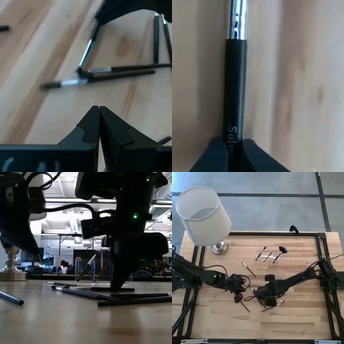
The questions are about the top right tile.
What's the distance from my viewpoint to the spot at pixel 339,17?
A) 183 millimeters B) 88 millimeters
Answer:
B) 88 millimeters
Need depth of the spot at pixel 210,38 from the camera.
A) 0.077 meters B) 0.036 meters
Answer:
A) 0.077 meters
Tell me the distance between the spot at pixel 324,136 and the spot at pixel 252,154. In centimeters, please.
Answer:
2.5 centimeters.
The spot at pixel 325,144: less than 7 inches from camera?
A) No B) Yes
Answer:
B) Yes
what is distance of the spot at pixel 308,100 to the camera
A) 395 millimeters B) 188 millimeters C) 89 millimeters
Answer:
C) 89 millimeters
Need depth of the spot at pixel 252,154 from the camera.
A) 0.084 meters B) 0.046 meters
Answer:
A) 0.084 meters
